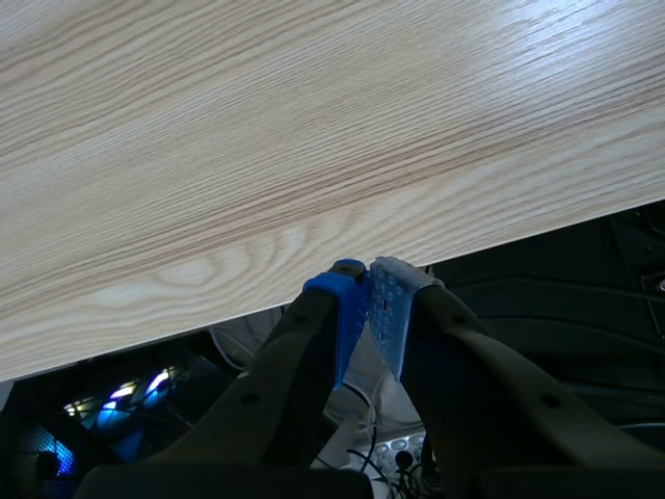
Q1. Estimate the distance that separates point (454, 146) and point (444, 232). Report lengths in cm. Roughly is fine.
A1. 4

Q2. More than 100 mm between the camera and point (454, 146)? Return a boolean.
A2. true

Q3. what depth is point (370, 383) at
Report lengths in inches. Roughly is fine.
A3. 37

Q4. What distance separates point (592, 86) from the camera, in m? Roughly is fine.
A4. 0.16

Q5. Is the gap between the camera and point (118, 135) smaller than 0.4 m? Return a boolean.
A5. true

